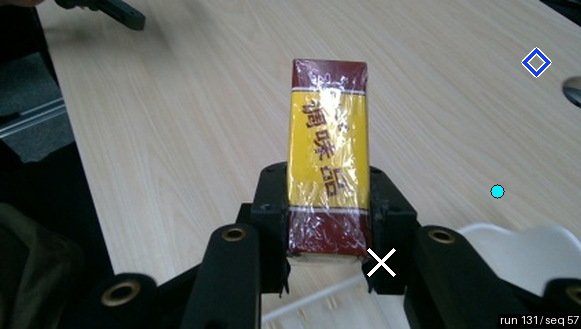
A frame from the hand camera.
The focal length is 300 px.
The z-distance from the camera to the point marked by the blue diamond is 34.5 centimeters.
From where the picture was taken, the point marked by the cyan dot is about 28.0 centimeters away.
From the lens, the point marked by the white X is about 7.7 centimeters away.
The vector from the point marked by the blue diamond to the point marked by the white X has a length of 40.2 centimeters.
